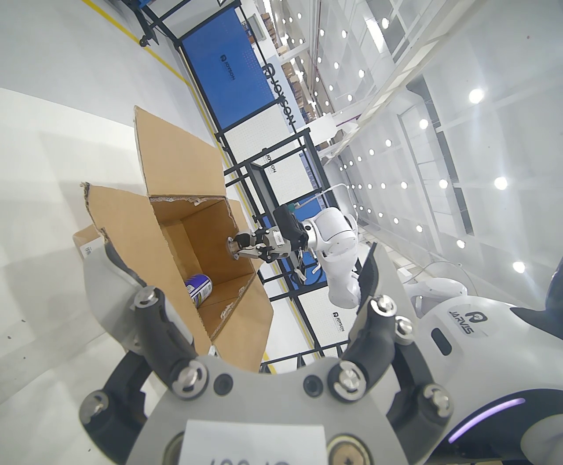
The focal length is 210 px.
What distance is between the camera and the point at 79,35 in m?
1.276

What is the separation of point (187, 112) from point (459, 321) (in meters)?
3.076

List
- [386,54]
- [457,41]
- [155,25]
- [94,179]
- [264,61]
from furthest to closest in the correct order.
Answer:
[386,54], [457,41], [264,61], [155,25], [94,179]

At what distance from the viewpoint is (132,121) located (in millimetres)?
1547

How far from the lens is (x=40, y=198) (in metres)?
0.294

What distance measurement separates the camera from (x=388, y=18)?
3510 mm

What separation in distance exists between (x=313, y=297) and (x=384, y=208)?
4096 mm

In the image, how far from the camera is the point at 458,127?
3777 mm

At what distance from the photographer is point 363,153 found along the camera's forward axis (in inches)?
234.31

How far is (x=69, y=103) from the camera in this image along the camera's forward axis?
1080mm

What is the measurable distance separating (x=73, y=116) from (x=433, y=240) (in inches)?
254.95

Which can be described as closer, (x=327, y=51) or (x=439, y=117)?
(x=439, y=117)

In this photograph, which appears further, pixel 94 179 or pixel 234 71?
pixel 234 71

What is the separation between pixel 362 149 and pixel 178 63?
5.017 meters

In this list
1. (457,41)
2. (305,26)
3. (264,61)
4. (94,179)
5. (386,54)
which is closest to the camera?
(94,179)

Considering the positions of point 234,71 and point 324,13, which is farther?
point 324,13

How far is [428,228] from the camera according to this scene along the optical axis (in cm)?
518.2

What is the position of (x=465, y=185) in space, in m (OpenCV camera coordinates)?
(3.973, -1.025, 4.043)

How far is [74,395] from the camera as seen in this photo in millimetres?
246

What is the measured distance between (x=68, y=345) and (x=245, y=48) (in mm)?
3849

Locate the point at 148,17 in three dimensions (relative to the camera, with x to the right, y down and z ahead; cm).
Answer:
(-149.6, -270.4, 236.1)

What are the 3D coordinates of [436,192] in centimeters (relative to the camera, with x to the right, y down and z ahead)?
(375.9, -98.0, 457.6)

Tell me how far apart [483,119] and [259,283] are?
5.225 m
